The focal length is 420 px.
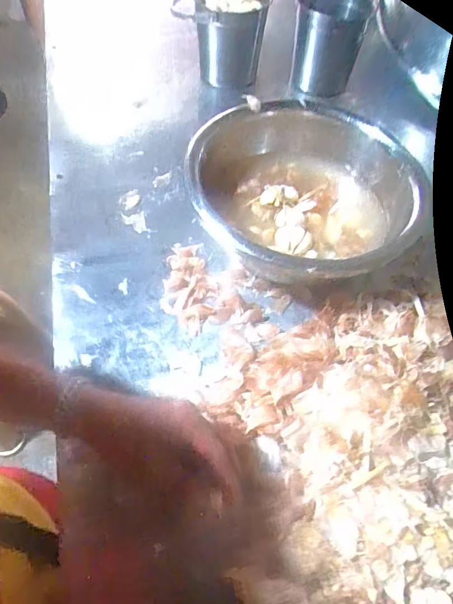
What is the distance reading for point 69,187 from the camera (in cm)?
63.7

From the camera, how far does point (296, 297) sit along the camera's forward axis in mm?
534

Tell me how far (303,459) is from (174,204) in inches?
15.40

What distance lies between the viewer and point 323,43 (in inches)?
28.29

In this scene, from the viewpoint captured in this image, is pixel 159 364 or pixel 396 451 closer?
pixel 396 451

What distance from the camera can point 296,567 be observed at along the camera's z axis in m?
0.350

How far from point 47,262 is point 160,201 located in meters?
0.949

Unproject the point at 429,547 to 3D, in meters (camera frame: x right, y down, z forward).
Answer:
(0.174, 0.210, 0.361)

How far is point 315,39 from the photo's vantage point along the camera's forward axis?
70.3 centimetres

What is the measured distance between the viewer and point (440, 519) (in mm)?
368

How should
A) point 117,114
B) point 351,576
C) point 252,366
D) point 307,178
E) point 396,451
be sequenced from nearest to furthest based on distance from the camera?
1. point 351,576
2. point 396,451
3. point 252,366
4. point 307,178
5. point 117,114

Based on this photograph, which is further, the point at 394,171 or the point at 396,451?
the point at 394,171

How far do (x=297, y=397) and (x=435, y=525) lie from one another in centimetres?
15.9

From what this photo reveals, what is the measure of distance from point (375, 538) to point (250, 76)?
30.71 inches

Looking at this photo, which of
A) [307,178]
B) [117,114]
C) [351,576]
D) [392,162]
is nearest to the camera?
[351,576]

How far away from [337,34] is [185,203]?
41.1 centimetres

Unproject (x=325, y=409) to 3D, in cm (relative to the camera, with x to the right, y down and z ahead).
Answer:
(9.9, 10.7, 42.2)

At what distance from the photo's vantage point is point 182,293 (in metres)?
0.525

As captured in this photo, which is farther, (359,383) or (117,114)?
(117,114)

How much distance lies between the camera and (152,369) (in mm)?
478

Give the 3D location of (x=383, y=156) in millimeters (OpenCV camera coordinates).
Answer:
(204, -189, 548)

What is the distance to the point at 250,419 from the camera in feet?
1.399

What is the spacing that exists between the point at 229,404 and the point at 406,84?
725mm
